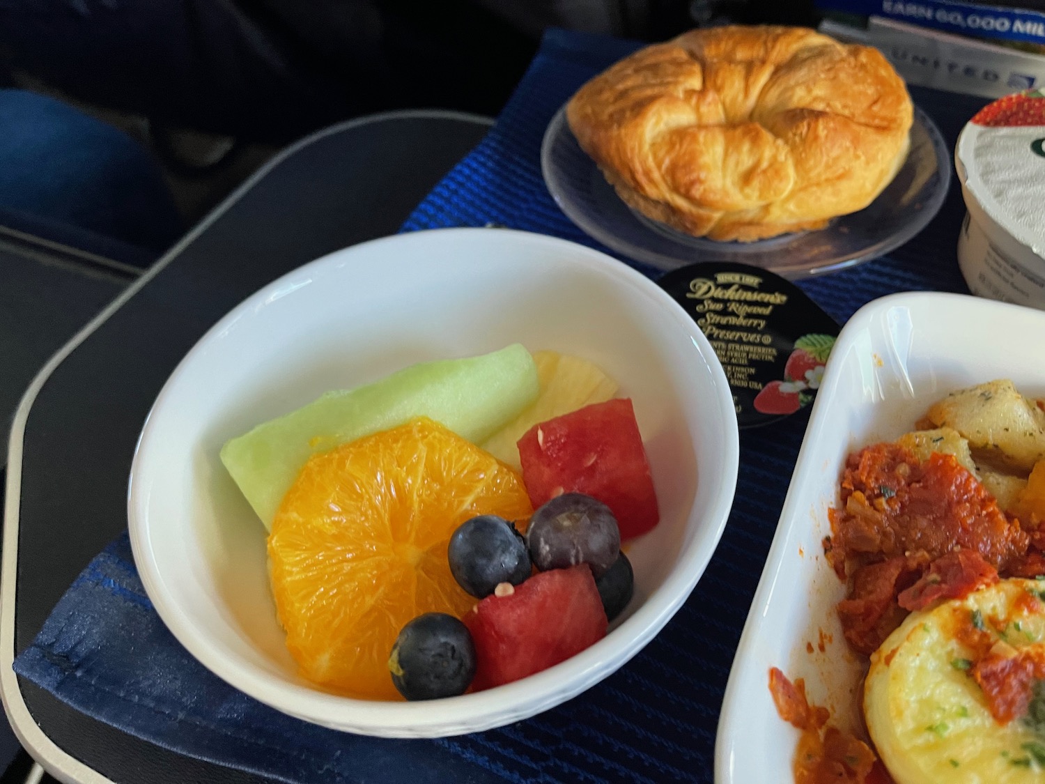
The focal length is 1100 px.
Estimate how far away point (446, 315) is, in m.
0.276
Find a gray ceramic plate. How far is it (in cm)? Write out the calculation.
Pixel: (766, 254)
Edges: (562, 210), (935, 213)
Span in the image = √((935 − 562)² + (213 − 210)²) = 373 px
Real span ≈ 10.6 cm
Depth = focal length × real span / span in the image = 1100 × 10.6 / 373 = 31.3 cm
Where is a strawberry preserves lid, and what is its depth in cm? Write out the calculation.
Pixel: (758, 334)
Edges: (699, 263), (810, 401)
Span in the image = √((810 − 699)² + (401 − 263)²) = 177 px
Real span ≈ 4.5 cm
Depth = focal length × real span / span in the image = 1100 × 4.5 / 177 = 28.0 cm
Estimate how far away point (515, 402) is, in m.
0.259
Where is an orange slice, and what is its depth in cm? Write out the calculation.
Pixel: (377, 546)
Edges: (298, 665), (455, 435)
Span in the image = √((455 − 298)² + (665 − 435)²) = 278 px
Real span ≈ 5.6 cm
Depth = focal length × real span / span in the image = 1100 × 5.6 / 278 = 22.2 cm
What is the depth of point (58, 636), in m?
0.238
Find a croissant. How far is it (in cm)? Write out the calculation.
Pixel: (745, 129)
Edges: (573, 129), (908, 127)
Span in the image = √((908 − 573)² + (129 − 127)²) = 335 px
Real span ≈ 9.2 cm
Depth = focal length × real span / span in the image = 1100 × 9.2 / 335 = 30.2 cm
